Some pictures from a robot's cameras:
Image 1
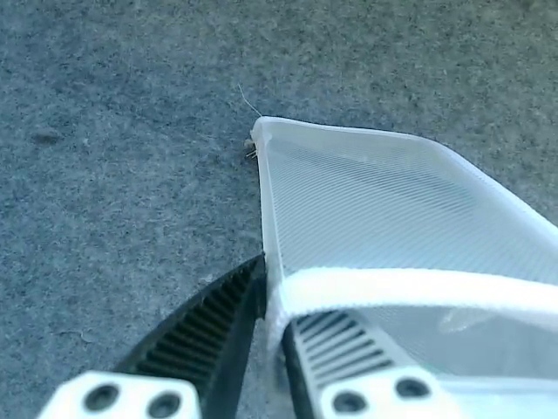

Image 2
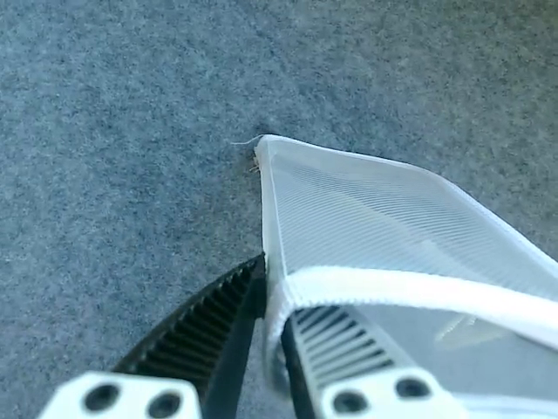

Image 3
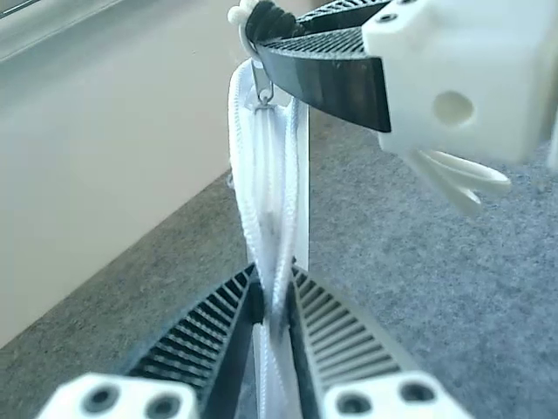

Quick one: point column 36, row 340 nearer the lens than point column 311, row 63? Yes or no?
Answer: no
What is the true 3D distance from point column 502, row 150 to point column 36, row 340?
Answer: roughly 0.492 m
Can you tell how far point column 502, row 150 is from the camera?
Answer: roughly 0.091 m
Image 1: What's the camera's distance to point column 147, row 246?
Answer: roughly 0.274 m
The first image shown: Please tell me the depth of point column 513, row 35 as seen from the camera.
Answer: roughly 0.313 m
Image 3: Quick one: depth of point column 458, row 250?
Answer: roughly 0.317 m
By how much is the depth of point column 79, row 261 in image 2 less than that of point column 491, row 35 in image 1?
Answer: 0.041 m
